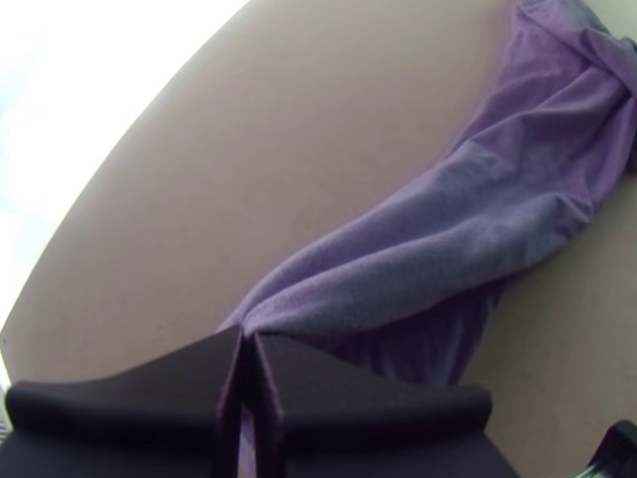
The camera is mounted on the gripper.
How far away does pixel (219, 202) sit from the point where this was shot? -> 33.0 centimeters
Estimate how far from the lens pixel (511, 296) is. -> 22.9 centimeters
How far does pixel (409, 34) lie from the point of view of this shot? -> 34.6 centimeters
For my depth test, please say which of pixel (3, 55) and pixel (36, 103) is the farther object. -> Pixel (36, 103)
Checking: how far is pixel (198, 57) from my camera right now? -> 44.4 centimeters
If you stretched a string from pixel (219, 202) straight to pixel (3, 55), how long would it be? -> 43.4 centimeters
What distance is there between pixel (36, 103) and pixel (198, 57)? -> 28.1 centimeters
Find the distance between pixel (11, 173) and the camera. -> 40.7 centimeters
